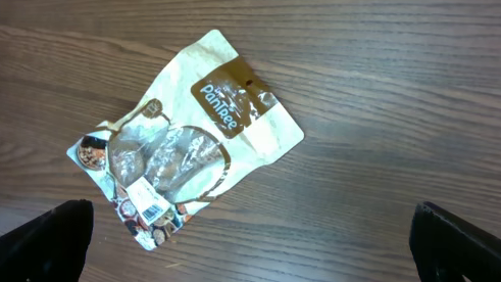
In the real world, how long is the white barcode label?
4.9cm

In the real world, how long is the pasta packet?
22.1cm

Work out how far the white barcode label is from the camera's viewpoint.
36.8cm

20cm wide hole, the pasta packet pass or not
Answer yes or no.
yes

